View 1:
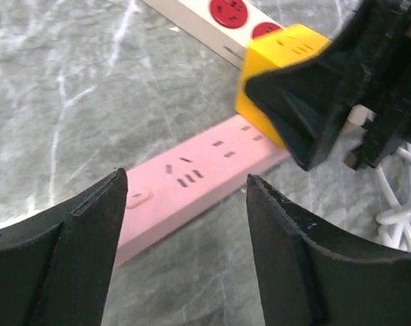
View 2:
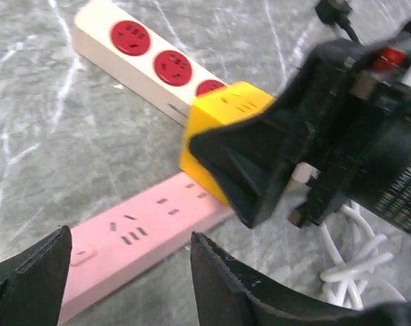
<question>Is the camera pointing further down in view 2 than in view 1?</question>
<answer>no</answer>
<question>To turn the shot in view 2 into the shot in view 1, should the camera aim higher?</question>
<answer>no</answer>
